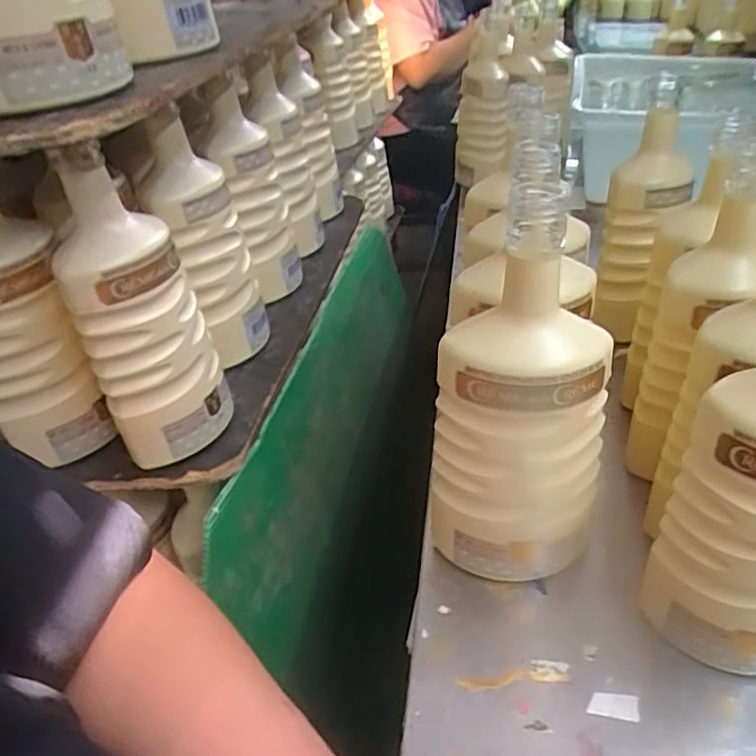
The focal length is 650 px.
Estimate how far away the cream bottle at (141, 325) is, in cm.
46.7
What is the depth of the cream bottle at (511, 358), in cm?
39.9
